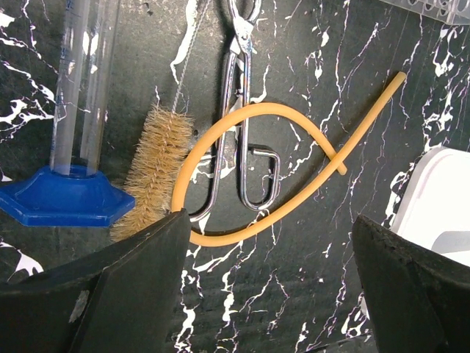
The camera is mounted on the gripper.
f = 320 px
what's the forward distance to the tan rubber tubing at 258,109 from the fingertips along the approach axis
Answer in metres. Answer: 0.076 metres.
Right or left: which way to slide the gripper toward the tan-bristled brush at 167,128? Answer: Left.
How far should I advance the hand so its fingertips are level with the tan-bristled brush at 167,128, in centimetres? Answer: 5.0 centimetres.
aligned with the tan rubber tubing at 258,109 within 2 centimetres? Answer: Yes.
